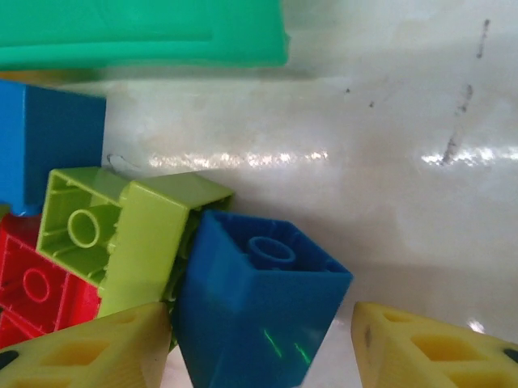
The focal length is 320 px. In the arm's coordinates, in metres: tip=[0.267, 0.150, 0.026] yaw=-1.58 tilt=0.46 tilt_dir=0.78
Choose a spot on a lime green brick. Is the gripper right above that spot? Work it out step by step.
Lime green brick: at (146, 242)
Spot straight below the gripper: (261, 317)
Error right in the image ≈ -0.029 m
Error up in the image ≈ 0.023 m
Image right, in the arm's axes = (cos(yaw), sin(yaw)) = (cos(-1.58), sin(-1.58)) = (-0.009, -1.000)
Image up, in the arm's axes = (-sin(yaw), cos(yaw)) = (1.000, -0.009)
Move = error right × image right + error up × image up = -0.029 × (-0.009, -1.000) + 0.023 × (1.000, -0.009) = (0.023, 0.029) m
Target = tip + move = (0.267, 0.150) + (0.023, 0.029) = (0.290, 0.179) m
Length of the move = √(0.023² + 0.029²) = 0.037 m
Lined up (within 0.02 m)? 0.037 ≥ 0.02, so no
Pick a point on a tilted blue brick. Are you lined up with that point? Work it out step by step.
Tilted blue brick: at (251, 267)
Spot straight below the gripper: (261, 317)
Error right in the image ≈ 0.005 m, ignoring height (the point only appears left of the landing spot because of the viewpoint)
Error up in the image ≈ 0.022 m
Image right, in the arm's axes = (cos(yaw), sin(yaw)) = (cos(-1.58), sin(-1.58)) = (-0.009, -1.000)
Image up, in the arm's axes = (-sin(yaw), cos(yaw)) = (1.000, -0.009)
Move = error right × image right + error up × image up = 0.005 × (-0.009, -1.000) + 0.022 × (1.000, -0.009) = (0.022, -0.005) m
Target = tip + move = (0.267, 0.150) + (0.022, -0.005) = (0.289, 0.145) m
Length of the move = √(0.022² + (-0.005)²) = 0.023 m
Lined up (within 0.02 m)? 0.023 ≥ 0.02, so no
